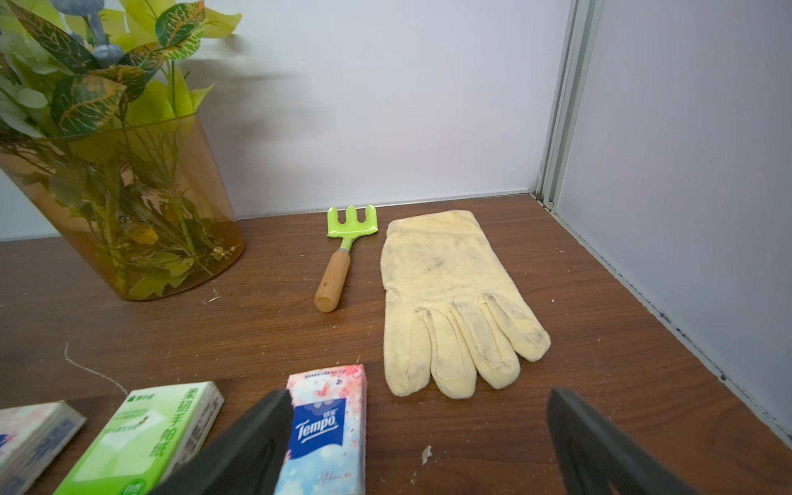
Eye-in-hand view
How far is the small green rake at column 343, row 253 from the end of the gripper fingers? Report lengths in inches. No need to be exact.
About 11 in
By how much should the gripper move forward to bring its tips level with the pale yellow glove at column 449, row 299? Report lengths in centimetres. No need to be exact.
About 17 cm
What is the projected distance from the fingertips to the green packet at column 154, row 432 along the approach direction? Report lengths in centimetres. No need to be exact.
About 5 cm
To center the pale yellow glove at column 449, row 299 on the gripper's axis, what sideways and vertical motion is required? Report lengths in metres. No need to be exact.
0.04 m right, 0.08 m down
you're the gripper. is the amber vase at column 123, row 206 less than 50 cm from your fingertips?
Yes
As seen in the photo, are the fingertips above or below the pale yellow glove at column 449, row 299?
Below
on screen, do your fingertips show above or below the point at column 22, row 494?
Above
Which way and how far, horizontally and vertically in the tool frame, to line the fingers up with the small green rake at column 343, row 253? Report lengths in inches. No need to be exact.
3 in left, 3 in down
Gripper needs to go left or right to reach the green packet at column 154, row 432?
Left
